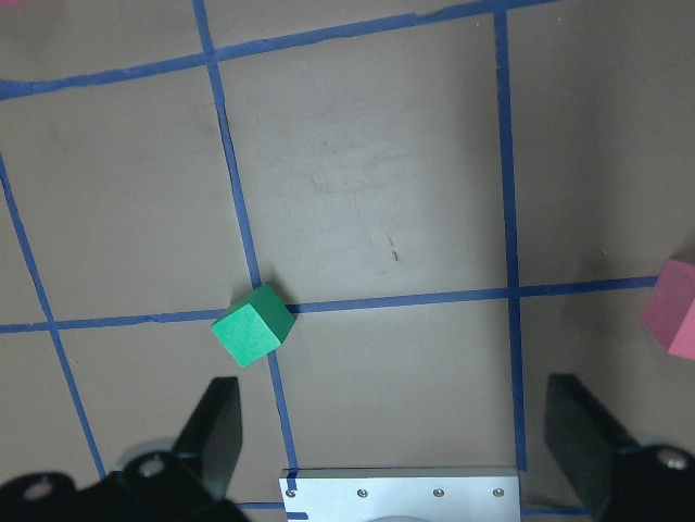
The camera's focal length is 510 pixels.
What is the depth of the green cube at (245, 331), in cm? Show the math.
True span ≈ 6.6 cm
Opposite edges: (225, 348), (282, 303)
Span in pixels = √((282 - 225)² + (348 - 303)²) = 73 px
Depth = focal length × true span / span in pixels = 510 × 6.6 / 73 = 46.1 cm
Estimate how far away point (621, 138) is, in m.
0.403
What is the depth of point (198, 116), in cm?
44.9
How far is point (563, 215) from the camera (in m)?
0.429
